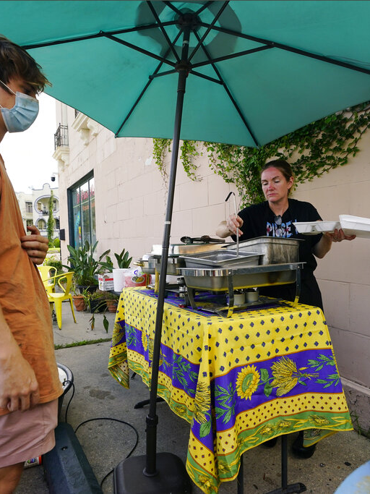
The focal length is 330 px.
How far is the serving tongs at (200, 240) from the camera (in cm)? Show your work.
Opposite edges: (180, 240), (224, 239)
Real span ≈ 31.0 cm
Span in the image = √((224 - 180)² + (240 - 239)²) = 44 px
Distance = focal length × real span / span in the image = 330 × 31.0 / 44 = 232.5 cm
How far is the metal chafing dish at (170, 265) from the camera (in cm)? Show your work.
Opposite edges: (148, 263), (178, 265)
Real span ≈ 18.5 cm
Span in the image = √((178 - 148)² + (265 - 263)²) = 30 px
Distance = focal length × real span / span in the image = 330 × 18.5 / 30 = 203.5 cm
